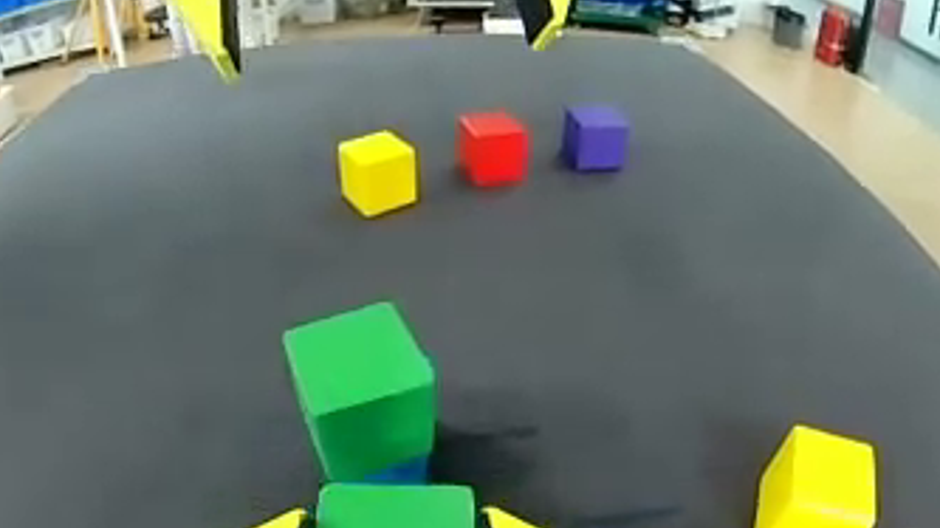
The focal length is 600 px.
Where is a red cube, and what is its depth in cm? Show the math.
Location: (495, 145)
Endpoints: (495, 114), (495, 184)
Span in pixels = 184 - 114 = 70 px
True span ≈ 4.0 cm
Depth = focal length × true span / span in pixels = 600 × 4.0 / 70 = 34.3 cm
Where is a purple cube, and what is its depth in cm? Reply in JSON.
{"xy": [597, 131], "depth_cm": 32.4}
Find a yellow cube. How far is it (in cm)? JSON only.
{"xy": [814, 506], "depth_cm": 13.3}
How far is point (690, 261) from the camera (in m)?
0.269
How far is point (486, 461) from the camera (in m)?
0.188
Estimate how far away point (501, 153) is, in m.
0.318
